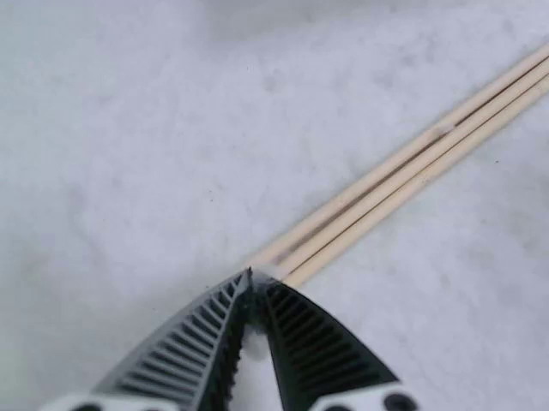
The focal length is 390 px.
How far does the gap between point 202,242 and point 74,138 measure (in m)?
0.081

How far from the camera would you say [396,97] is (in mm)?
165

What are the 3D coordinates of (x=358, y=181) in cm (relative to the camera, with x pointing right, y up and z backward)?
(3.3, 1.0, -15.2)

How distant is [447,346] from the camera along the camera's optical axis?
0.130 m

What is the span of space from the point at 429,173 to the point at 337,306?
2.47 inches

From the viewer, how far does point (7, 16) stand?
0.689 feet

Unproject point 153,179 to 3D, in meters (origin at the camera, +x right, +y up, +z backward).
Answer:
(-0.051, 0.012, -0.165)

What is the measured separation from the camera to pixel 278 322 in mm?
107

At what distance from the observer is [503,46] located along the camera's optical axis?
0.168 metres

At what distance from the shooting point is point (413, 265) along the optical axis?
14.0cm

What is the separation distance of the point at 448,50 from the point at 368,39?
0.035 m

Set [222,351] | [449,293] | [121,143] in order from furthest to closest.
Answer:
[121,143] → [449,293] → [222,351]

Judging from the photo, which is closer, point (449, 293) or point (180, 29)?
point (449, 293)

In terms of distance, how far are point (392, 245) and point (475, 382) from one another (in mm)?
51

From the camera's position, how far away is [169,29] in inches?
7.61

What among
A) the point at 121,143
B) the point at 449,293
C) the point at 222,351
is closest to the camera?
the point at 222,351

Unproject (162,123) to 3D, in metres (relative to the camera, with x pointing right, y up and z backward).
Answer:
(-0.050, 0.037, -0.174)

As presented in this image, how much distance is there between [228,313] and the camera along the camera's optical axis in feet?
0.346

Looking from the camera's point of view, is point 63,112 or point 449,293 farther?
point 63,112

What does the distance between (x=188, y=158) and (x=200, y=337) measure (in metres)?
0.089

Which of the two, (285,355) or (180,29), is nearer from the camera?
(285,355)

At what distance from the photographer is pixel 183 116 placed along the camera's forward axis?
17.4 centimetres

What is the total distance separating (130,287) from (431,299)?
0.363 ft
